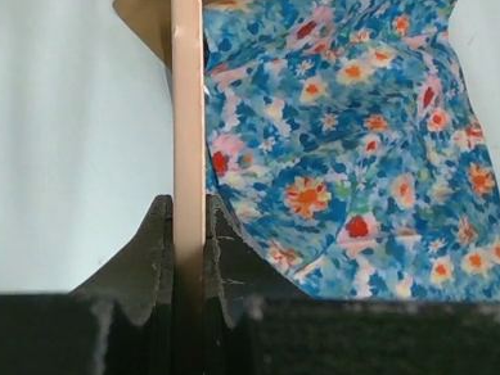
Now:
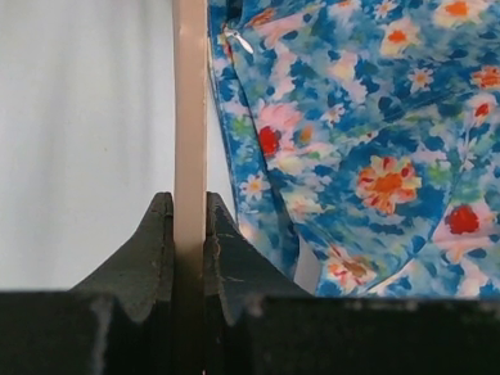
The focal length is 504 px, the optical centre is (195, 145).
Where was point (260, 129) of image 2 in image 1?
[213, 153]
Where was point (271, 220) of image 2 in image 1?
hidden
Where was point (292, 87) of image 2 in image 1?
[237, 123]
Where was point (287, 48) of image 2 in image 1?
[233, 92]
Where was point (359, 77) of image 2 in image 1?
[285, 118]
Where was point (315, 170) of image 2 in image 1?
[254, 186]
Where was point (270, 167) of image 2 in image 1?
[221, 183]
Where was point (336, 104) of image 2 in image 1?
[269, 137]
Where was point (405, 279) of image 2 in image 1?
[318, 270]
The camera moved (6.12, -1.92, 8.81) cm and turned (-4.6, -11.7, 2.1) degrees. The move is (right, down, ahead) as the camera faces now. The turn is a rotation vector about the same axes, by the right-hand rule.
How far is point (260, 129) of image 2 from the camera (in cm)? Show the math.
Same point in image 1: (213, 153)
Lens distortion: small
Corrected for the turn = (213, 153) rotated by (4.6, 11.7, -2.1) degrees = (318, 109)
Disparity in x = 318 - 260 = 58 px
Pixels from centre = 318 - 195 = 123 px
Depth = (focal length * move right - pixels from centre * move ahead) / disparity = (504 * 6.12 - 123 * 8.81) / 58 = (3084.48 - 1083.63) / 58 = 2000.85 / 58 = 34.5 cm
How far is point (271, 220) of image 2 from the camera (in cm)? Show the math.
Same point in image 1: hidden, so can't triangulate
Depth by eye: about 33.8 cm
